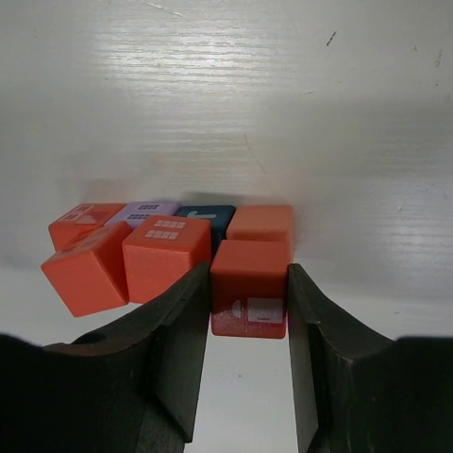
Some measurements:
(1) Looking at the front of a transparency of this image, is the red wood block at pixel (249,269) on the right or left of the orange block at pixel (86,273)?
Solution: right
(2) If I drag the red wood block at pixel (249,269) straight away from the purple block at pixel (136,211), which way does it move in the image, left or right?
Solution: right
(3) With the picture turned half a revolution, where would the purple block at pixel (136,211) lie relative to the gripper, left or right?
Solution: right
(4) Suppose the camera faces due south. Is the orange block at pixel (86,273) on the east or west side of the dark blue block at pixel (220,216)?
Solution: east
